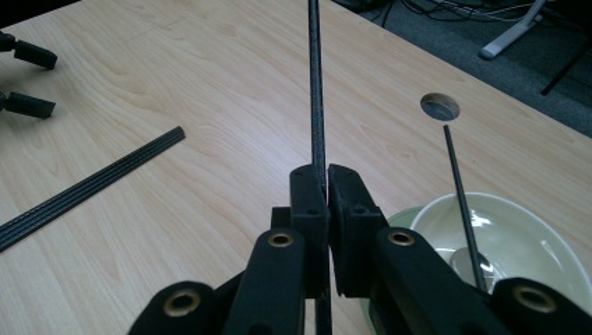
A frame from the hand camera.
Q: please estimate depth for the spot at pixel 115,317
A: 248 mm
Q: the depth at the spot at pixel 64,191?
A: 305 mm
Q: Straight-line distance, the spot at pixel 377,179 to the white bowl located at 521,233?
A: 132 mm
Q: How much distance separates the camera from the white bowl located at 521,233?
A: 236 mm
